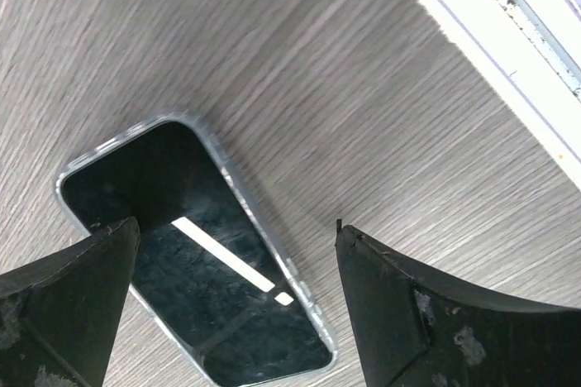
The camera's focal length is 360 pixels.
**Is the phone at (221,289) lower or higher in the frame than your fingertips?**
lower

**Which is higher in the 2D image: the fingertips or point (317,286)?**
the fingertips

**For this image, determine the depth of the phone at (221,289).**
170 mm

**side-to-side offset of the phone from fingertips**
7 mm left

